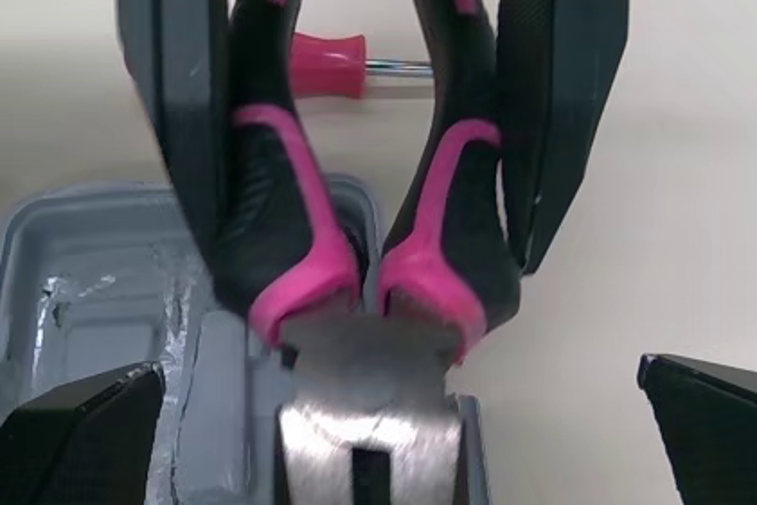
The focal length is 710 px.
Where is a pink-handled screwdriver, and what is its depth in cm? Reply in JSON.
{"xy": [328, 65], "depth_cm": 25.9}
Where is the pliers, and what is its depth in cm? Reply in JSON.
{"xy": [369, 473], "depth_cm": 8.9}
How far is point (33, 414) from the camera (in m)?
0.075
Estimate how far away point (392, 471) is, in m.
0.089
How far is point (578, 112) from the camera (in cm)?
11.1
